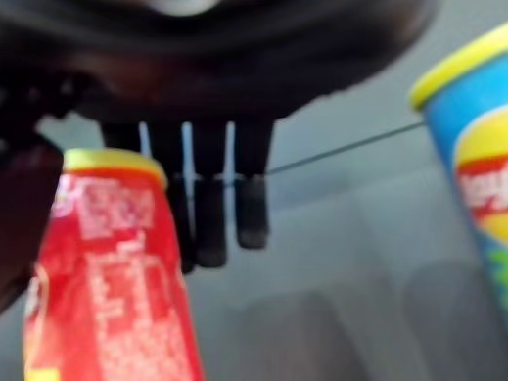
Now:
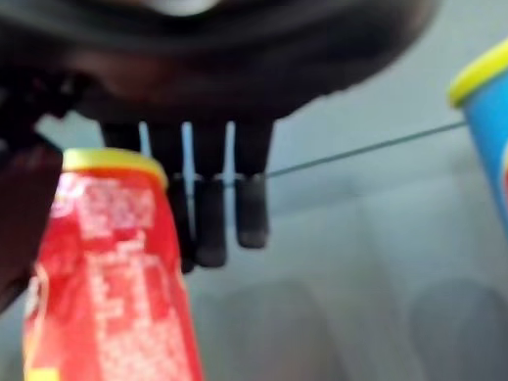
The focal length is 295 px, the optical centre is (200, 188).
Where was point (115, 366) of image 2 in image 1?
moved
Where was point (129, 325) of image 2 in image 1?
moved
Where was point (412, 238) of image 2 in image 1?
[401, 226]
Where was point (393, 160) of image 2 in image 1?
[381, 154]
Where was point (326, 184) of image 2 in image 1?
[320, 180]
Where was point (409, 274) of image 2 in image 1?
[399, 259]
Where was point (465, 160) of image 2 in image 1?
hidden
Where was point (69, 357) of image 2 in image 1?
moved
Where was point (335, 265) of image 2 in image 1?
[331, 254]
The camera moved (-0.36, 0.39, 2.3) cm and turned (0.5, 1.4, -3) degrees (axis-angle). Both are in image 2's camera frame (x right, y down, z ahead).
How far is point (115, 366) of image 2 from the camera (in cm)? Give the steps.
In image 1: it moved, so can't triangulate
Depth by eye ≈ 8.1 cm
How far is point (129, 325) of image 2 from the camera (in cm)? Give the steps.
In image 1: it moved, so can't triangulate
Depth by eye ≈ 8.5 cm
